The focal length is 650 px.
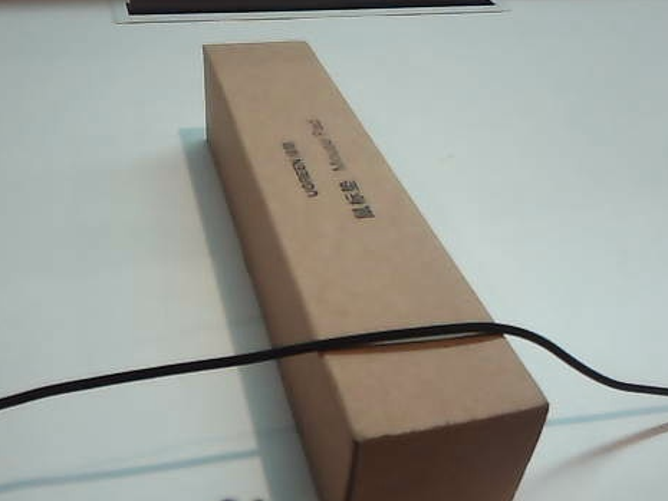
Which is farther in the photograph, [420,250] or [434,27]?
[434,27]

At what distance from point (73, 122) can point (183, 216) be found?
0.129 meters

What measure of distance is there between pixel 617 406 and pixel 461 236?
0.418ft

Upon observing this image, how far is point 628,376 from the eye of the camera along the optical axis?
1.014 ft

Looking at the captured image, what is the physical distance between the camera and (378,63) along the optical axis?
1.830 feet

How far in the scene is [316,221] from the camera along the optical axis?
0.269 metres

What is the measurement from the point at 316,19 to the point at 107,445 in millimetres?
483

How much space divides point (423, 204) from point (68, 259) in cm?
20.6

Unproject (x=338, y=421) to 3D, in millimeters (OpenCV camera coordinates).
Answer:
(1, 54, 205)

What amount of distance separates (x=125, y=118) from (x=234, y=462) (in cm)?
28.3

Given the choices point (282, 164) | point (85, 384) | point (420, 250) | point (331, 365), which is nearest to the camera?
point (331, 365)

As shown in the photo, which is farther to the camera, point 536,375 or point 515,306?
point 515,306

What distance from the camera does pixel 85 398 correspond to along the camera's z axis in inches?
10.51

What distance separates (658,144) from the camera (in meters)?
0.493

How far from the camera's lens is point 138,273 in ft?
1.076

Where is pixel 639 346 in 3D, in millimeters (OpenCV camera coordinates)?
(149, 47, 326)

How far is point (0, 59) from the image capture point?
1.626 feet

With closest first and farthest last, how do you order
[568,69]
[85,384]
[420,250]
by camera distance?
[85,384], [420,250], [568,69]

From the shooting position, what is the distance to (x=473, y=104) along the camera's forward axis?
20.30 inches

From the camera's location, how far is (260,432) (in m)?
0.263

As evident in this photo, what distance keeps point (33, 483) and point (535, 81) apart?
19.11 inches

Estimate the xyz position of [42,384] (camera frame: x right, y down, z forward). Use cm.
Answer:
(-12.3, 5.6, 27.0)

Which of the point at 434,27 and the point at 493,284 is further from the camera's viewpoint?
the point at 434,27
